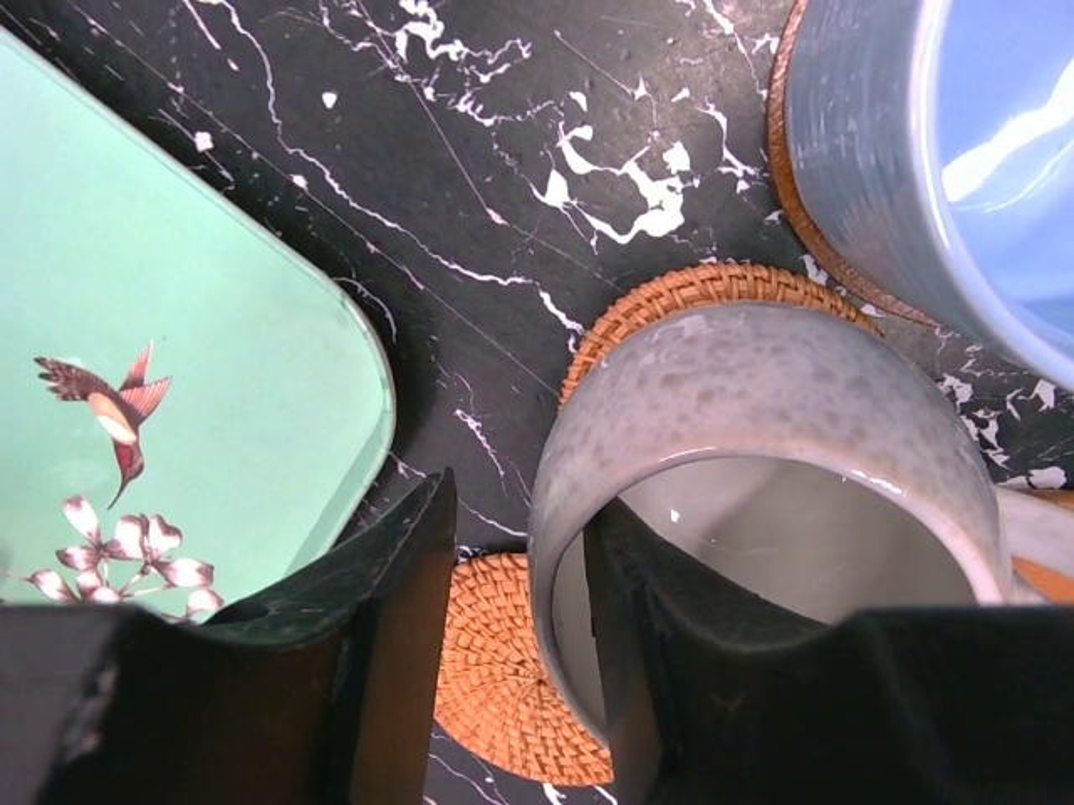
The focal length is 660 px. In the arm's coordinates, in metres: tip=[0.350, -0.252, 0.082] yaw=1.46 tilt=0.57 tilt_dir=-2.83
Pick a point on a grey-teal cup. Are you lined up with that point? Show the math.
Grey-teal cup: pixel (930, 109)
Going straight down, the gripper lands at: (568, 403)
Gap right in the picture ≈ 0.061 m
Gap up in the picture ≈ 0.075 m
Picture right, in the arm's axes = (cos(yaw), sin(yaw)) = (cos(1.46), sin(1.46)) = (0.111, 0.994)
Picture up, in the arm's axes = (-sin(yaw), cos(yaw)) = (-0.994, 0.111)
Move = gap right · picture right + gap up · picture up = 0.061 · (0.111, 0.994) + 0.075 · (-0.994, 0.111) = (-0.068, 0.069) m
Goal = tip + move = (0.350, -0.252) + (-0.068, 0.069) = (0.282, -0.183) m
Length of the move = √((-0.068)² + 0.069²) = 0.097 m
Lined up (within 0.02 m)? 0.097 ≥ 0.02, so no
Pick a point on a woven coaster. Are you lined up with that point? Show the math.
Woven coaster: pixel (500, 705)
Going straight down, the gripper lands at: (568, 403)
Gap right in the picture ≈ -0.024 m
Gap up in the picture ≈ -0.129 m
Picture right, in the arm's axes = (cos(yaw), sin(yaw)) = (cos(1.46), sin(1.46)) = (0.111, 0.994)
Picture up, in the arm's axes = (-sin(yaw), cos(yaw)) = (-0.994, 0.111)
Move = gap right · picture right + gap up · picture up = -0.024 · (0.111, 0.994) + (-0.129) · (-0.994, 0.111) = (0.126, -0.038) m
Goal = tip + move = (0.350, -0.252) + (0.126, -0.038) = (0.476, -0.290) m
Length of the move = √(0.126² + (-0.038)²) = 0.132 m
Lined up (within 0.02 m)? 0.132 ≥ 0.02, so no
